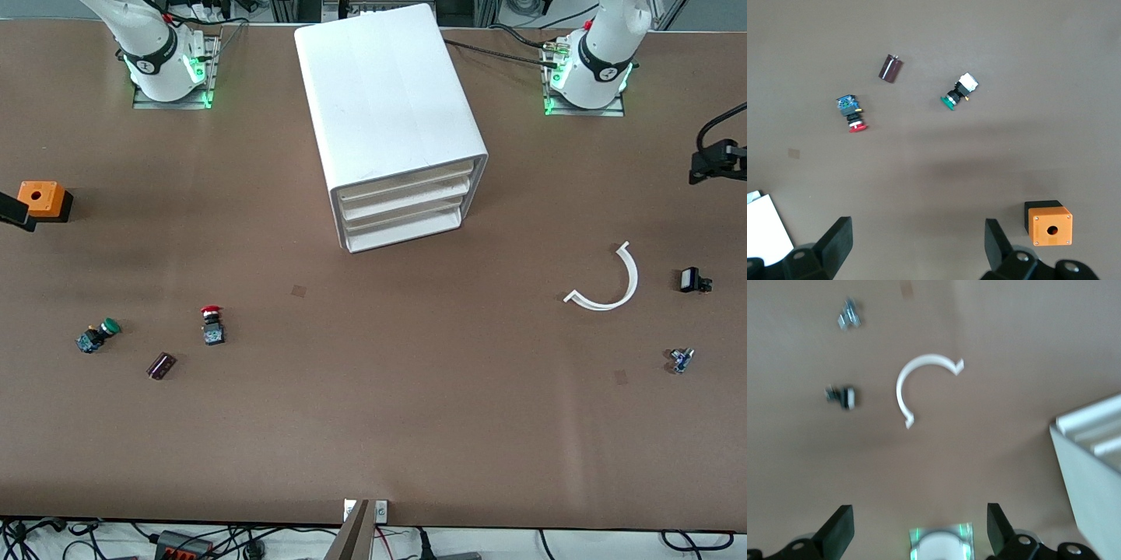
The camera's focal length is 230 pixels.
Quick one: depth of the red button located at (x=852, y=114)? 49.0 centimeters
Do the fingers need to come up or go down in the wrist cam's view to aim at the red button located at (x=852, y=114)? up
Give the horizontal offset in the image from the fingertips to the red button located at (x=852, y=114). 16.6 centimeters left
